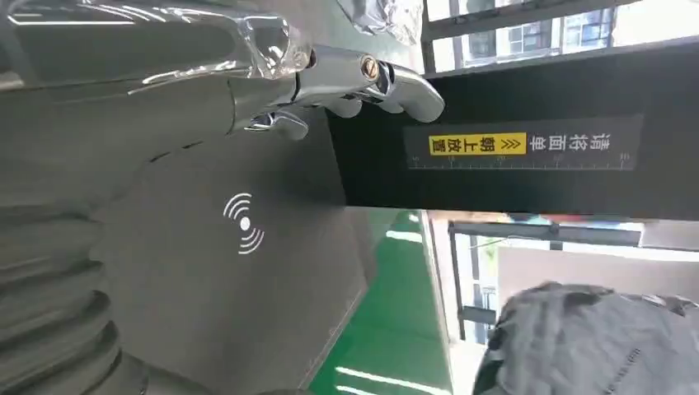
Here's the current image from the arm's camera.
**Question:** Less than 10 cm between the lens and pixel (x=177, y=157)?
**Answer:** no

